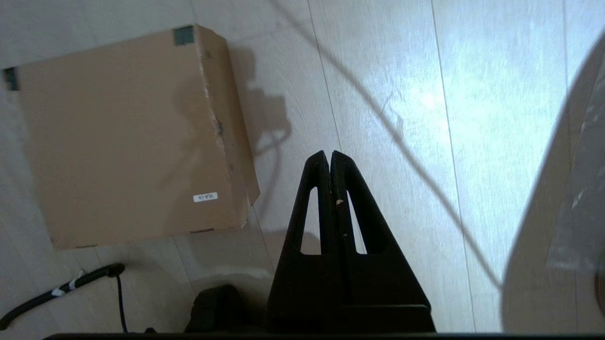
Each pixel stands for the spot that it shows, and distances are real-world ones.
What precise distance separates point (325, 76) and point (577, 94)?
43.9 cm

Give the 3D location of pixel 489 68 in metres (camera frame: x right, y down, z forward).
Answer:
(0.322, -0.178, 0.523)

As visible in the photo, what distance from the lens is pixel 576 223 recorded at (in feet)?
1.898

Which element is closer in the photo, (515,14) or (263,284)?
(515,14)

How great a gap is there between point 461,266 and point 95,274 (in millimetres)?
823

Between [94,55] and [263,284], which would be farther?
[263,284]

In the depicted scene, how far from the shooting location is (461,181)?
23.00 inches

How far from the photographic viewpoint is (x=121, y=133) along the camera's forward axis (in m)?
0.469

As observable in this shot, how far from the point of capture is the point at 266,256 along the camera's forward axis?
67.0cm

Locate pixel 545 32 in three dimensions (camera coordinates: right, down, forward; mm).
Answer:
(401, -231, 500)

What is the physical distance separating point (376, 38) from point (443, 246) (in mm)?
425

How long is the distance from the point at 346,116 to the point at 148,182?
35.8cm

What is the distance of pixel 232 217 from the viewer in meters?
0.473

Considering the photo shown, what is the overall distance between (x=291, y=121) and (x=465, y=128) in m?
0.320

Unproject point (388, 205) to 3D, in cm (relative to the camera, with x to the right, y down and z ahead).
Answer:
(16.8, 6.9, 61.0)

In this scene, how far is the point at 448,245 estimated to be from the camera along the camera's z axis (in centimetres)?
61.9

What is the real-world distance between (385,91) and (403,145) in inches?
4.18

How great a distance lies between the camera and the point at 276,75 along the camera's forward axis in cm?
56.0

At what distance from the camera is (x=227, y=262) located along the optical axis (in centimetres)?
68.5

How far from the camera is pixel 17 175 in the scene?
2.190 ft
